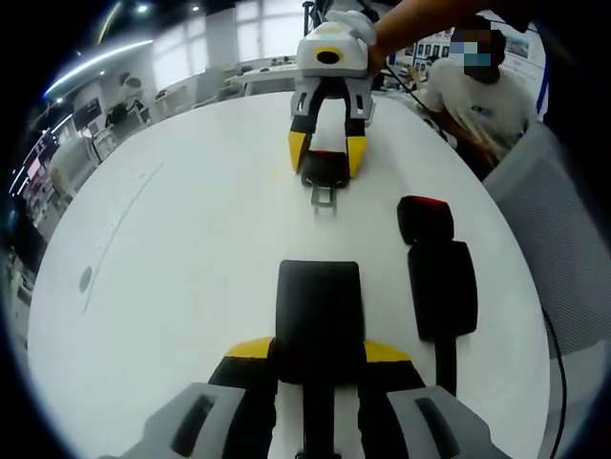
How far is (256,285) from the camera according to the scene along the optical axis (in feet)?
0.49

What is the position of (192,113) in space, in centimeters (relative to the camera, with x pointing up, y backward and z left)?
(47.6, -50.2, 43.1)

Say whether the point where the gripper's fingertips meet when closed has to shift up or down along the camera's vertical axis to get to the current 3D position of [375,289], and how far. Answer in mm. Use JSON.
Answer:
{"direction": "up", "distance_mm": 28}

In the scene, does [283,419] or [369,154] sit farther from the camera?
[369,154]

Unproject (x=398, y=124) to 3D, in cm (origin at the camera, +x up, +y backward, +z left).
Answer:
(27.3, -36.1, -18.6)

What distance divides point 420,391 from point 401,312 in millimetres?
84

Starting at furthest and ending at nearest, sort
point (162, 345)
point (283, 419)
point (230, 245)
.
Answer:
1. point (230, 245)
2. point (162, 345)
3. point (283, 419)

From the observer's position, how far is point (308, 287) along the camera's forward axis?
113mm

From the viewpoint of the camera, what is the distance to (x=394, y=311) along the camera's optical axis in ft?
0.45

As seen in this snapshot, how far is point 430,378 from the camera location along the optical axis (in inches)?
4.10

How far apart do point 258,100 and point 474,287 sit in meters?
0.67

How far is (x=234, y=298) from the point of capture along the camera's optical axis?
141 mm

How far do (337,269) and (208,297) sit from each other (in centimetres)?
10.2

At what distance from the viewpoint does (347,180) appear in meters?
0.21

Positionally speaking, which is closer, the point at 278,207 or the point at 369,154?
the point at 278,207

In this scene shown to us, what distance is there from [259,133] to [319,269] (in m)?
0.31

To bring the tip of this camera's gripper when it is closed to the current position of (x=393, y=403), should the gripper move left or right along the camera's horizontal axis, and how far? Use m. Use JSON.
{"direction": "right", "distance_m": 0.024}

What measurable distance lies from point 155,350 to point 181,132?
510 millimetres

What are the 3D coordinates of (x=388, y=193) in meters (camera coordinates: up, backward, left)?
(0.061, -0.212, -0.083)

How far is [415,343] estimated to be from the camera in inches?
4.74

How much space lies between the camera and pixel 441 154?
0.954 feet

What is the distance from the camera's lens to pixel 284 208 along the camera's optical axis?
7.69 inches

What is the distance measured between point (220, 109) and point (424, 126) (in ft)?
1.91

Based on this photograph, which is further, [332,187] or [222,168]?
[222,168]

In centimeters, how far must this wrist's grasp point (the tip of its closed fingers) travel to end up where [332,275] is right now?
4.3

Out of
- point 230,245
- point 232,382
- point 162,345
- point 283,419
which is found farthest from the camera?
point 230,245

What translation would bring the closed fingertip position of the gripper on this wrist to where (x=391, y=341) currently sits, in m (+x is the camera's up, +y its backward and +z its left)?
(-0.006, -0.007, -0.050)
